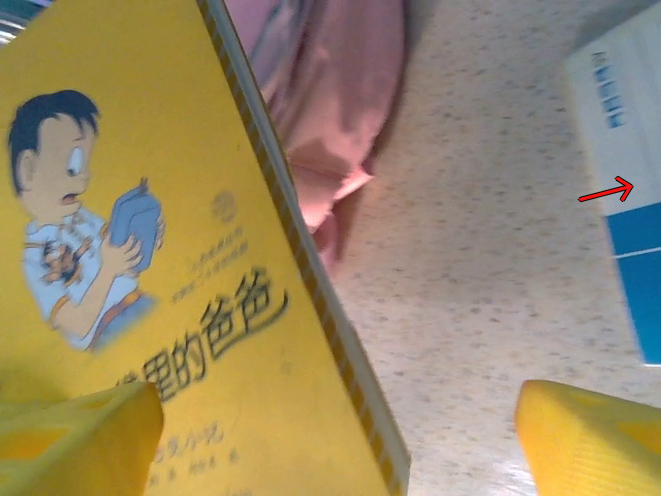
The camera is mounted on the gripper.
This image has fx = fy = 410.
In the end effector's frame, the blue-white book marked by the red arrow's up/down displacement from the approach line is 24 mm up.
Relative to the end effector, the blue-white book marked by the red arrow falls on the right.
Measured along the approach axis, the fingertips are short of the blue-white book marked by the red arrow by 89 mm.
